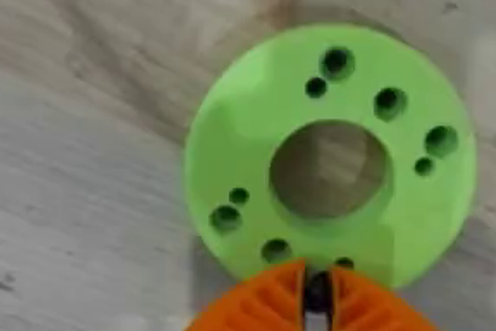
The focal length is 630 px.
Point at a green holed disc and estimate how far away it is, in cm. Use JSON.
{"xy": [331, 71], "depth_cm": 18.9}
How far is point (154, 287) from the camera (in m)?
0.224
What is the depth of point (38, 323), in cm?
22.9
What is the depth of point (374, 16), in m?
0.191
